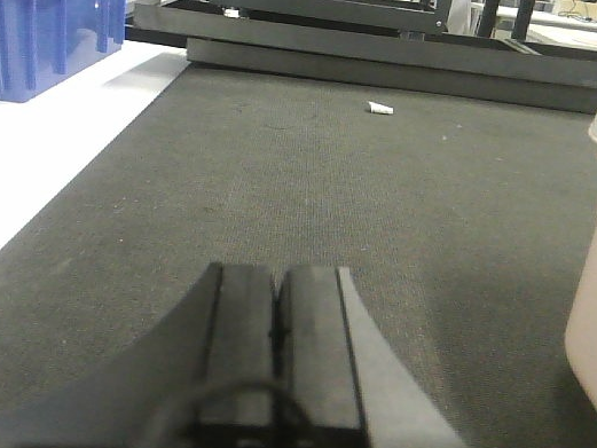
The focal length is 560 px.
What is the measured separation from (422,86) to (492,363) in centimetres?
68.2

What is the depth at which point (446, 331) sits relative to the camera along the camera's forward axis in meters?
0.365

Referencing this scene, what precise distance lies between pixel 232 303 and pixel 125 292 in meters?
0.278

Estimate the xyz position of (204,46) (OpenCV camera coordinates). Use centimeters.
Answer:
(-15.9, -30.0, 91.9)

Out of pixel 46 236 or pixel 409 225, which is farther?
pixel 409 225

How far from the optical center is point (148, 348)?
0.082 m

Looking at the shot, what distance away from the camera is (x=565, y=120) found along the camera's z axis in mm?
892

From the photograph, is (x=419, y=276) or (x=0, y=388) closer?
(x=0, y=388)

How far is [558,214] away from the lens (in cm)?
55.6

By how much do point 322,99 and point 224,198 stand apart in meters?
0.393

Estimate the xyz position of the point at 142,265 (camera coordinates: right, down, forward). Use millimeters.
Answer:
(-108, 29, 385)

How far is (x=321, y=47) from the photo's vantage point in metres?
0.909

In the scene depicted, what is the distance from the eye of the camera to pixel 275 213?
1.582ft

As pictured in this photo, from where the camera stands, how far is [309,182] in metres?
0.551

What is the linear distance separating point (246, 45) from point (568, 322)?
0.713m

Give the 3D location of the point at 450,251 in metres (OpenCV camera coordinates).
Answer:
(0.122, 0.022, 0.462)

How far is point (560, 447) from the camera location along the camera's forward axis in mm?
288

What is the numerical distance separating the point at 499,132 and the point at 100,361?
0.652 metres

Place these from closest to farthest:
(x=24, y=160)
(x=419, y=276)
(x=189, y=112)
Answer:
(x=419, y=276) < (x=24, y=160) < (x=189, y=112)

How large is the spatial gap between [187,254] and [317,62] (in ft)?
1.988

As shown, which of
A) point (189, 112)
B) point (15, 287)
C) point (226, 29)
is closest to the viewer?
point (15, 287)

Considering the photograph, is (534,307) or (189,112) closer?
(534,307)

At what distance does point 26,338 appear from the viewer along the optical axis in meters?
0.305
